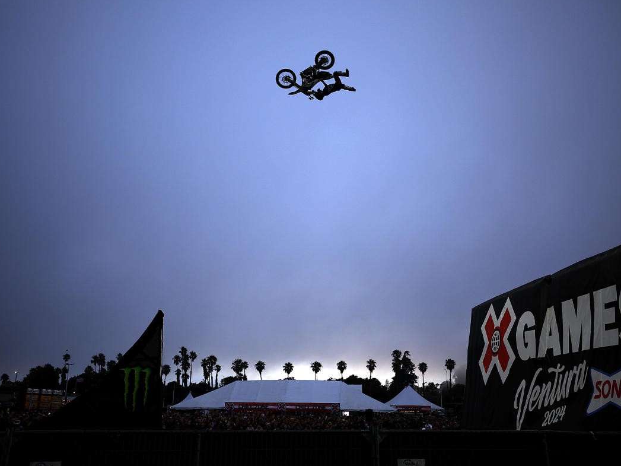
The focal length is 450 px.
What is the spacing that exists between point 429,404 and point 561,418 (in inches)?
1512

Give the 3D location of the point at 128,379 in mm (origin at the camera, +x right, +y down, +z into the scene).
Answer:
(-2967, 2368, 7372)

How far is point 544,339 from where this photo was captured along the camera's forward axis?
802 cm

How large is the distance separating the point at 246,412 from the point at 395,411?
1232cm

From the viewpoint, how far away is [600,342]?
22.2 ft

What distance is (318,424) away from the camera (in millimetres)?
24241

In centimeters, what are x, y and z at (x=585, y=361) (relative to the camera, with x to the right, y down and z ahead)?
(424, 197, 697)

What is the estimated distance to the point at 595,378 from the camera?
264 inches

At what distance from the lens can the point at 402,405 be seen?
137 ft

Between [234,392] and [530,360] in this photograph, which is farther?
[234,392]

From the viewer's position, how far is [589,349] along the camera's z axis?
6934 millimetres

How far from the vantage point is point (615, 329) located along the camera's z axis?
6548 mm

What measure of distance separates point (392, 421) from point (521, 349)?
75.2ft

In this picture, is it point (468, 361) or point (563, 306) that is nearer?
point (563, 306)

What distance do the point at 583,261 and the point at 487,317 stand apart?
3238 mm

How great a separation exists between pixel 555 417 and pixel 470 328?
151 inches

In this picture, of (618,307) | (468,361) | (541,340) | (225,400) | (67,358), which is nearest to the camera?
(618,307)

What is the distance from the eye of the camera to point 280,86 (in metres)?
18.0

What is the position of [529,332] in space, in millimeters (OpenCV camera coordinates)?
(4121, 1854, 8486)

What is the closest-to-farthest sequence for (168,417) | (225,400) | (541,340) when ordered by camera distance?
(541,340) → (168,417) → (225,400)

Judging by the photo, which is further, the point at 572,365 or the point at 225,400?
the point at 225,400

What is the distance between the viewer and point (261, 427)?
69.9ft

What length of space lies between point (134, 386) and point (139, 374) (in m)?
0.20
